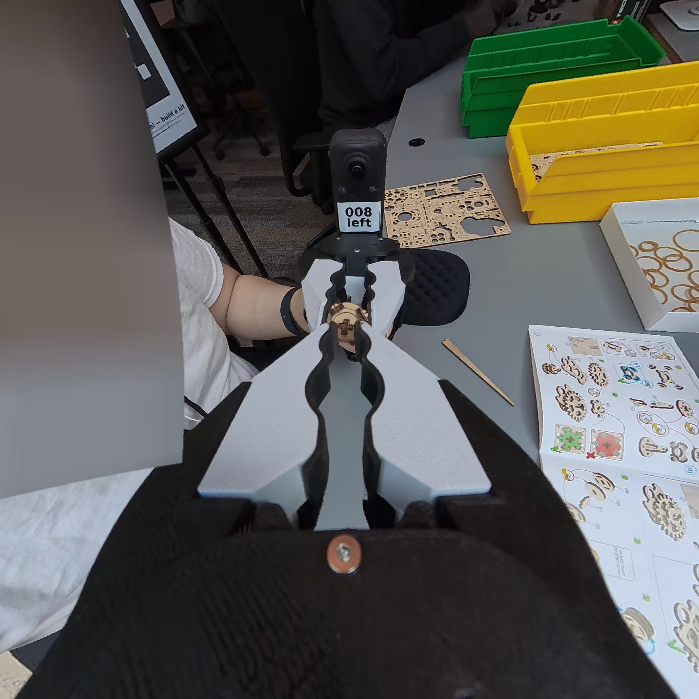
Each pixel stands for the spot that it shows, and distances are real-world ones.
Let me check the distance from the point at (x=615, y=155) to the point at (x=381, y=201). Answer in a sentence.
It's about 31.0 centimetres.
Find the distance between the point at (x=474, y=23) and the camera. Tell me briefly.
Somewhere near 76.8 centimetres.
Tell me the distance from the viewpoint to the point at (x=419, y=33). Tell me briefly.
Somewhere near 77.0 centimetres.
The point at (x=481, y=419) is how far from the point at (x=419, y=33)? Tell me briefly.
Roughly 110.3 centimetres.
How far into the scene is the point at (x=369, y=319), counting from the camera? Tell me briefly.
Looks like 17.4 centimetres.
